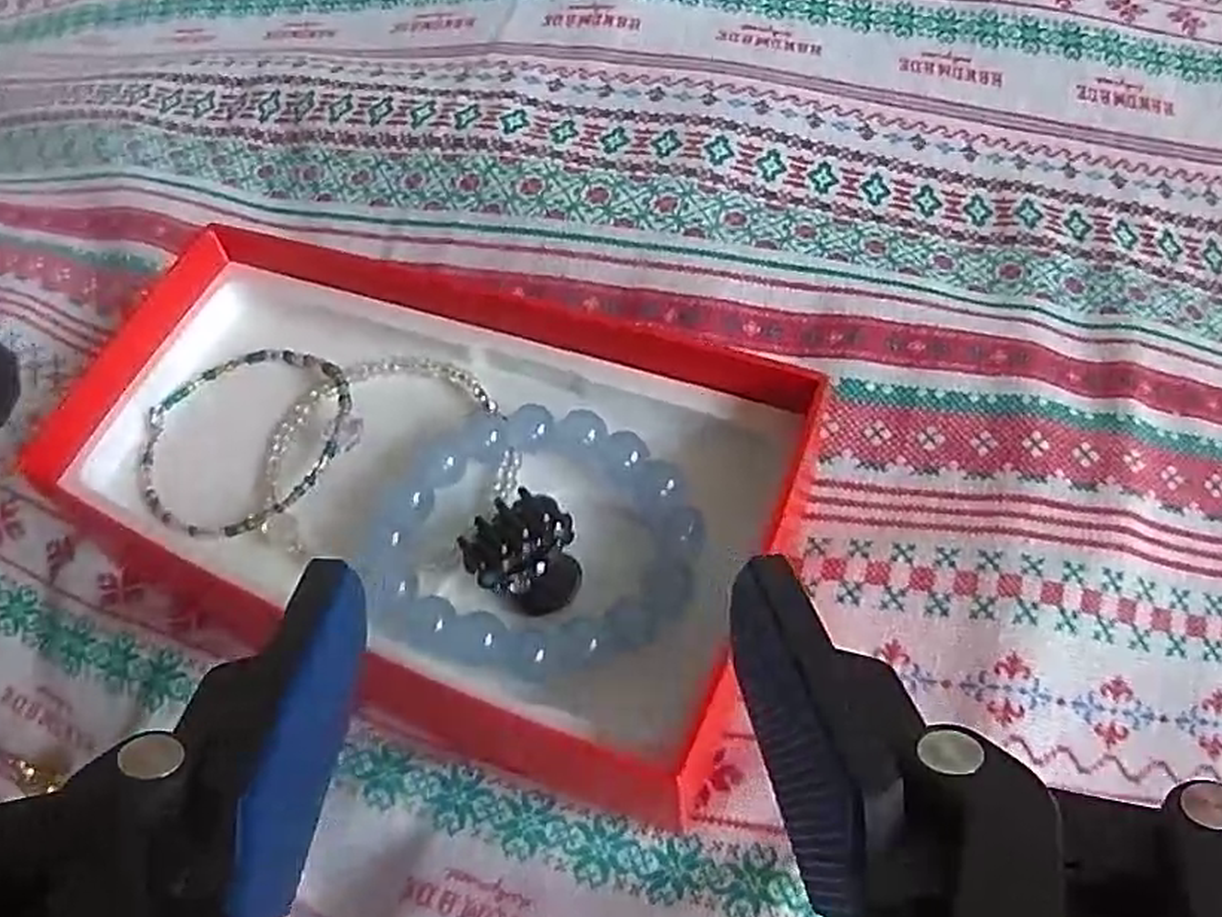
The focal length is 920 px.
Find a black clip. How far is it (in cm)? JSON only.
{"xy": [526, 550], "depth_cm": 18.4}
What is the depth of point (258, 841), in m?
0.072
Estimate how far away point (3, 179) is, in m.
0.370
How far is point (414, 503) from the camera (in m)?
0.203
